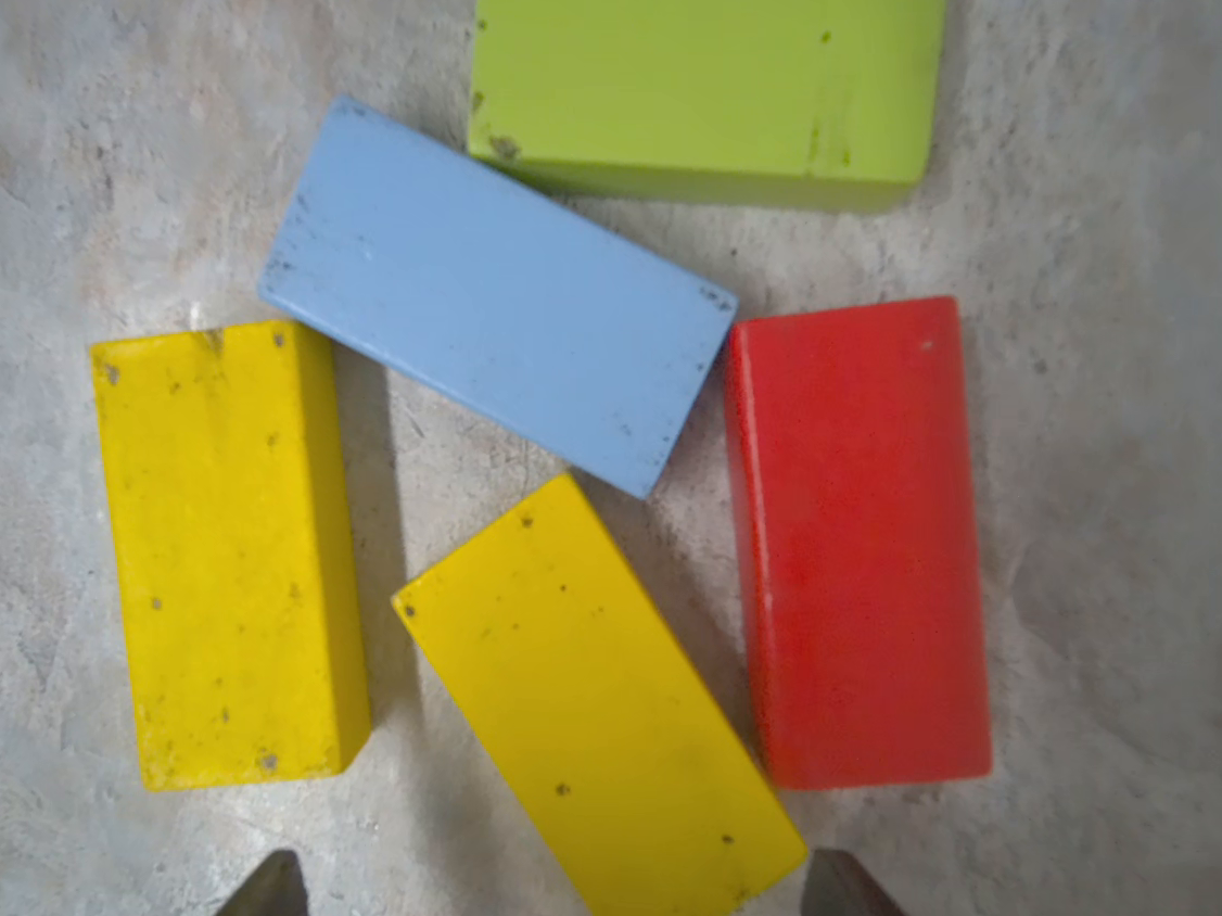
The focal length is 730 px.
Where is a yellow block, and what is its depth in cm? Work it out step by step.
Position in the image: (544, 637)
Opposite edges: (477, 534), (725, 915)
Apparent size = √((725 - 477)² + (915 - 534)²) = 455 px
Actual size ≈ 6.0 cm
Depth = focal length × actual size / apparent size = 730 × 6.0 / 455 = 9.6 cm
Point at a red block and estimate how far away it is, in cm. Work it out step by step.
Position in the image: (848, 384)
Opposite edges: (739, 553), (974, 536)
Apparent size = √((974 - 739)² + (553 - 536)²) = 236 px
Actual size ≈ 3.1 cm
Depth = focal length × actual size / apparent size = 730 × 3.1 / 236 = 9.6 cm
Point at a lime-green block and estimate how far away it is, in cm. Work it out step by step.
Position in the image: (696, 59)
Opposite edges: (476, 46), (935, 73)
Apparent size = √((935 - 476)² + (73 - 46)²) = 460 px
Actual size ≈ 6.1 cm
Depth = focal length × actual size / apparent size = 730 × 6.1 / 460 = 9.7 cm
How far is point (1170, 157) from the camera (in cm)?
11.1
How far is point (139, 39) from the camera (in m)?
0.12
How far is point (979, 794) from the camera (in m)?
0.11
